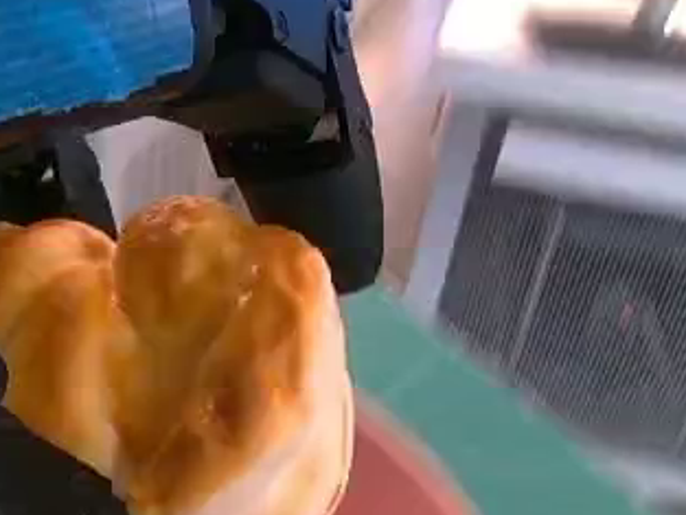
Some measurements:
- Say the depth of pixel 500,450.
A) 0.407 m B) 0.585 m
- A) 0.407 m
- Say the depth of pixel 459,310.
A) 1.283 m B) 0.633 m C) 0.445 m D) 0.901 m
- A) 1.283 m
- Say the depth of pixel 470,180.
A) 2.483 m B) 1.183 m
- B) 1.183 m
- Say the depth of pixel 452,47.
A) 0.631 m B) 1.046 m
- B) 1.046 m
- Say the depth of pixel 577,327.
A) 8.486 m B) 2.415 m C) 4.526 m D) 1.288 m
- D) 1.288 m
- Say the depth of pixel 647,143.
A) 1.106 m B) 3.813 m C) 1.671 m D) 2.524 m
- A) 1.106 m
